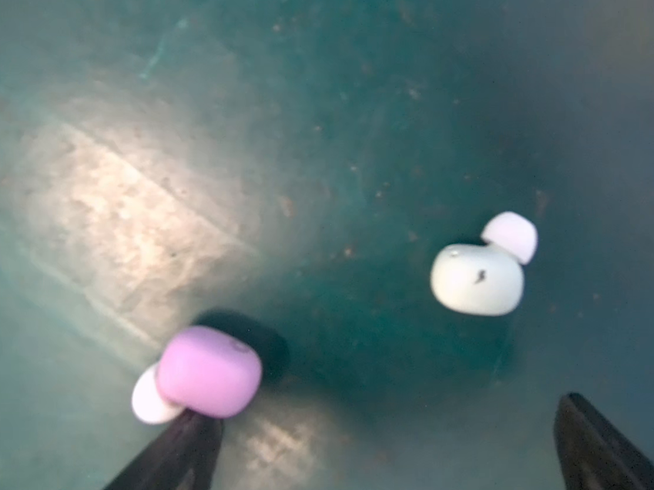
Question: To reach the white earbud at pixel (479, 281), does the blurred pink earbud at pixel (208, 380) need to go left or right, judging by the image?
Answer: right

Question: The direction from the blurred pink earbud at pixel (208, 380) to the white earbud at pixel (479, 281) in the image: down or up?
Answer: up

